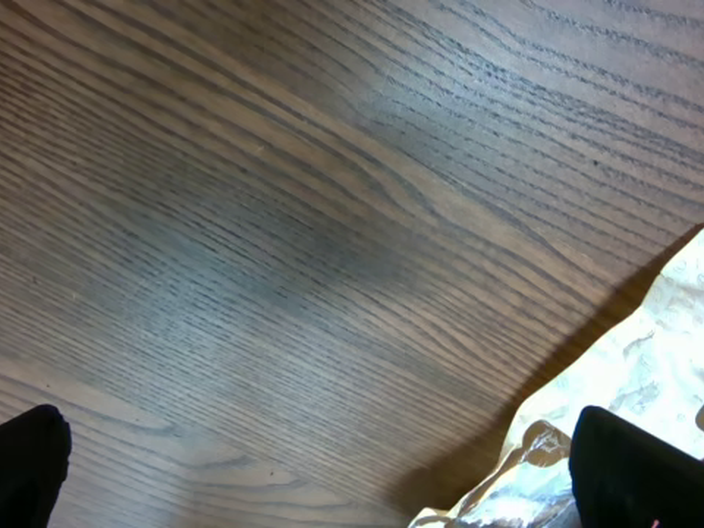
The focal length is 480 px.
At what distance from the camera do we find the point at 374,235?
0.191 meters

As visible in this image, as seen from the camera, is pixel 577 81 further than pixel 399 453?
No

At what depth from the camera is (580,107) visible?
17.5 centimetres

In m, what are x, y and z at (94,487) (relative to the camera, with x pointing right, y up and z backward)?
(-0.138, -0.120, -0.243)

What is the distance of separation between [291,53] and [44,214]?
4.63 inches

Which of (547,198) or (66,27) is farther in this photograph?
(547,198)

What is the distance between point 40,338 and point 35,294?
0.023m

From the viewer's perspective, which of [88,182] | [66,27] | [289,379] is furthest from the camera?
[289,379]

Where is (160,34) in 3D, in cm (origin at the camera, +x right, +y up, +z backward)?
(-6.6, 7.9, -15.9)

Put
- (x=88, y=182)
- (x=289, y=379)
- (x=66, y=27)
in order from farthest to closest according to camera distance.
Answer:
(x=289, y=379) > (x=88, y=182) > (x=66, y=27)

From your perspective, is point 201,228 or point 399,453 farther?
point 399,453

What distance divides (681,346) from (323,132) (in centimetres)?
16.0

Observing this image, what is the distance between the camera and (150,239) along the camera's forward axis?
0.617ft

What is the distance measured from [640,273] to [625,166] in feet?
0.151

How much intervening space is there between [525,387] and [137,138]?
7.71 inches

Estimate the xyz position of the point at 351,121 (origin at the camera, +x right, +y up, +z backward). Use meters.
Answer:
(-0.001, 0.052, -0.173)

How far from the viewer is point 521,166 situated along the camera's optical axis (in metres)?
0.182

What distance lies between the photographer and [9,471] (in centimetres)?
7.1

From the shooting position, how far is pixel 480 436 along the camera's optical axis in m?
0.233

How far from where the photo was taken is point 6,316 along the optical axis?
20.0 cm

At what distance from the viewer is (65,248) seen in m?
0.188

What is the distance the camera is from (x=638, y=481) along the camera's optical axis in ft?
0.255

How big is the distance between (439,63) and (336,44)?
36 mm
